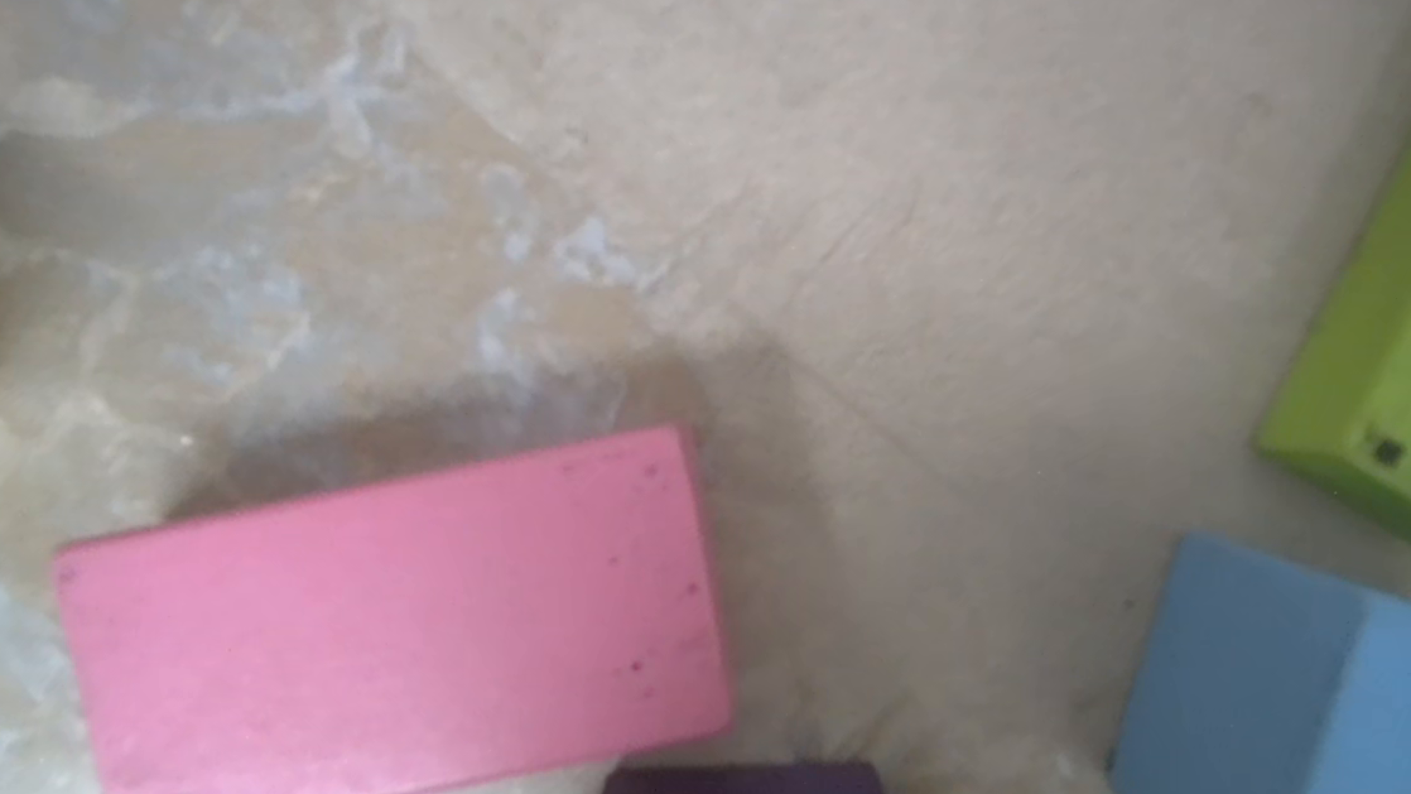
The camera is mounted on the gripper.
(1) Which vertical edge of the frame is not the closest one to the pink bar, left or right?
Solution: right
(2) In a mirror-image copy of this photo, is the blue cube seen at (x=1405, y=784) to the left or right of the pink bar?
Solution: left
